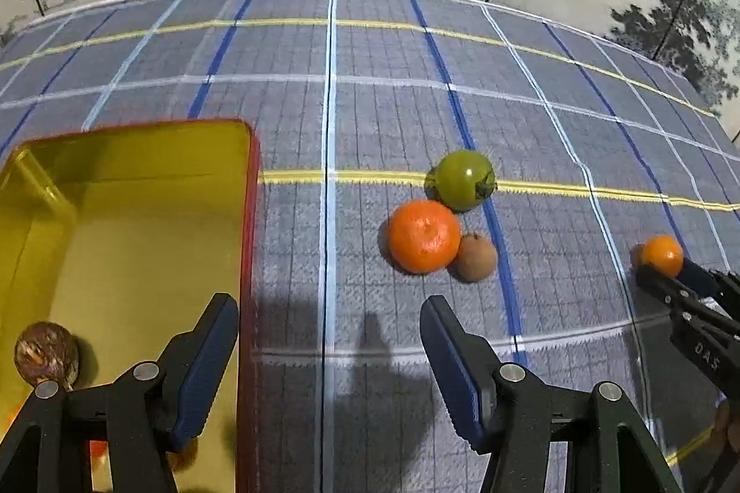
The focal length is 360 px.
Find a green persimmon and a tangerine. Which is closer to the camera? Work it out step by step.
Green persimmon: pixel (464, 180), depth ≈ 19.2 cm
Tangerine: pixel (424, 236), depth ≈ 17.2 cm
Depths: 17.2 < 19.2
Answer: tangerine
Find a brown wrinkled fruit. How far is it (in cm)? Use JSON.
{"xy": [46, 355], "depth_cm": 12.7}
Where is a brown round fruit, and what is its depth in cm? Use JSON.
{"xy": [474, 258], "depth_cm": 17.3}
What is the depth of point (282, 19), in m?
0.352
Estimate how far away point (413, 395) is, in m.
0.151
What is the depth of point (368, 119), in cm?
25.9
